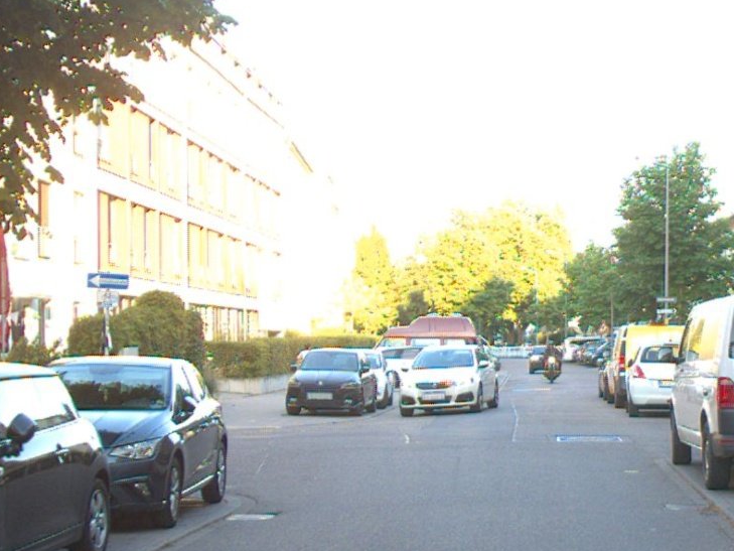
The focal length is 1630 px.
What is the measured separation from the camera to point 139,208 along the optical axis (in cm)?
6516

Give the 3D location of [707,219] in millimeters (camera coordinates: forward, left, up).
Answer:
(67345, -14254, 2269)

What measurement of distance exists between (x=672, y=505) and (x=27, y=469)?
23.6 feet

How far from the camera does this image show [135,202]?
212 feet

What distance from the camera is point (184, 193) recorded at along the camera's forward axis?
73228mm

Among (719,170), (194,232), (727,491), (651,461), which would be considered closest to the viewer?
(727,491)

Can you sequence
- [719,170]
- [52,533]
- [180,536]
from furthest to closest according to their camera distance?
[719,170]
[180,536]
[52,533]

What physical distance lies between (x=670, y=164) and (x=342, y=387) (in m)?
34.5

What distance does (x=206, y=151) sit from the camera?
78.5 metres

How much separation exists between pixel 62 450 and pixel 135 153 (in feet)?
178

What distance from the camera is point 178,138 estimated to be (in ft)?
237

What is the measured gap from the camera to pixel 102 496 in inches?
486

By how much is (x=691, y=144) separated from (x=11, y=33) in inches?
2230

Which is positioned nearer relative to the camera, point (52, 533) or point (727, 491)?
point (52, 533)

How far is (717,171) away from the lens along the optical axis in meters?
68.2

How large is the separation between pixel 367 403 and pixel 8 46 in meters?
22.0

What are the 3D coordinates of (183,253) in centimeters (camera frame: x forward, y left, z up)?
(7307, 795, 90)

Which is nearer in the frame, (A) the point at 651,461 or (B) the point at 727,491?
(B) the point at 727,491

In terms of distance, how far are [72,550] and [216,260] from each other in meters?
68.8

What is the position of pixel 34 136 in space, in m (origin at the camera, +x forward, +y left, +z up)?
(15.78, 3.08, 1.23)

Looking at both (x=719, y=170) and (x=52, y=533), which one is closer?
(x=52, y=533)

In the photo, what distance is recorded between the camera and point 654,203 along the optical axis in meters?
66.9

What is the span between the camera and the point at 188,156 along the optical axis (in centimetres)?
7517
